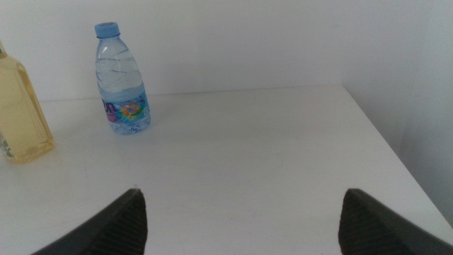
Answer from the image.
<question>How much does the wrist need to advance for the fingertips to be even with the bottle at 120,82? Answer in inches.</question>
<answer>~14.5 inches</answer>
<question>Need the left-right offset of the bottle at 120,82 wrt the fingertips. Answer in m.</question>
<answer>0.164 meters to the left</answer>
